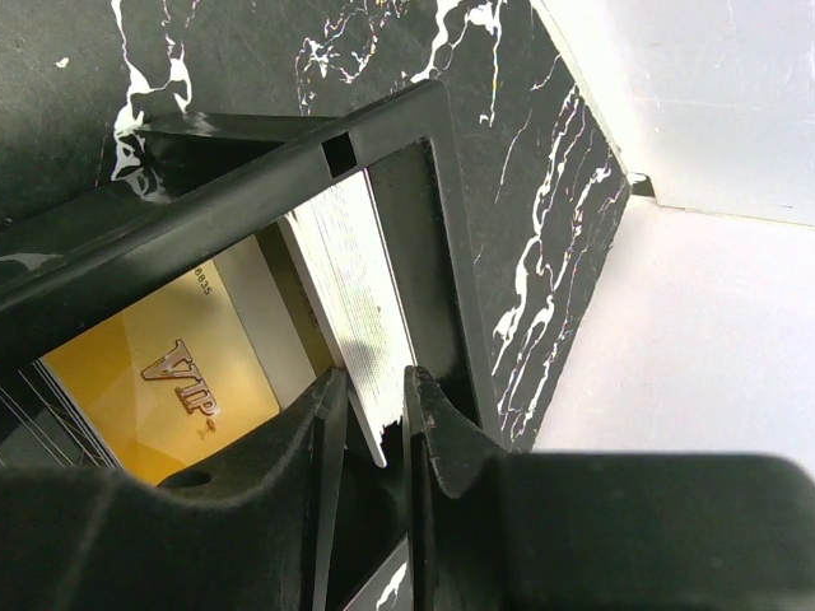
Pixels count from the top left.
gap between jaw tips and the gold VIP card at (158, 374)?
5.9 cm
